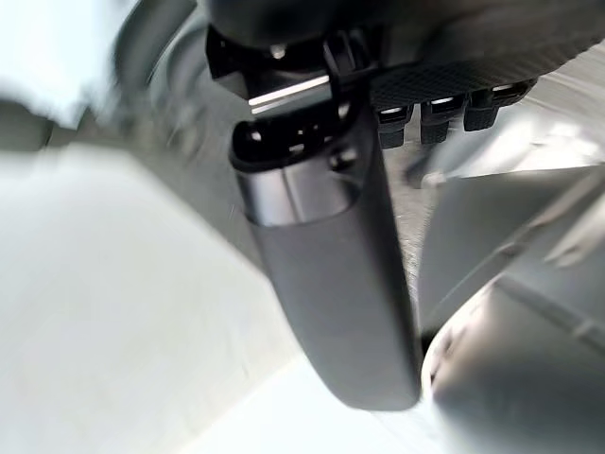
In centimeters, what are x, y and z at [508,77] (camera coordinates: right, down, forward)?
(4.3, -3.3, 6.2)

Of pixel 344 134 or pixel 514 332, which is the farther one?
pixel 514 332

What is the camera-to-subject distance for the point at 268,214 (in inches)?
2.15

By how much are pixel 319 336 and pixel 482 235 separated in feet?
0.592

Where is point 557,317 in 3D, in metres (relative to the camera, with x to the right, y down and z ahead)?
(0.132, 0.046, 0.151)

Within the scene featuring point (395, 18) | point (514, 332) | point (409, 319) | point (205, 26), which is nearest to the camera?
point (395, 18)

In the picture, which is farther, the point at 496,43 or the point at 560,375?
the point at 560,375

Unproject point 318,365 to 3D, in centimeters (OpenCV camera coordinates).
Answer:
(0.2, 3.6, 7.6)

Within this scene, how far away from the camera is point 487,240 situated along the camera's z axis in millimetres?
190

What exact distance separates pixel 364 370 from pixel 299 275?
0.120ft

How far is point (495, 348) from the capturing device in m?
0.144

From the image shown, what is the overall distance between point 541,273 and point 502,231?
3.2 cm

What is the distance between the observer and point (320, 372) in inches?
3.07

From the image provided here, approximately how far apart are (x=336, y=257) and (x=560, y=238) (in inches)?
7.01

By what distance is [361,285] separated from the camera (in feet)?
0.200

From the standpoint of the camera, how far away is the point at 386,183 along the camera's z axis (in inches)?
2.27

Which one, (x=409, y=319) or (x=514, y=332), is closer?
(x=409, y=319)

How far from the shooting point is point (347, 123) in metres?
0.050

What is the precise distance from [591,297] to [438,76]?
8.15 inches

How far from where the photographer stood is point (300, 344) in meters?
0.072

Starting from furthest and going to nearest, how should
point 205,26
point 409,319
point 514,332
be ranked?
point 205,26 > point 514,332 > point 409,319

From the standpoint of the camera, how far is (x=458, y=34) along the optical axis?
0.047 metres

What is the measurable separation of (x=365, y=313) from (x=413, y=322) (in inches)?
0.82
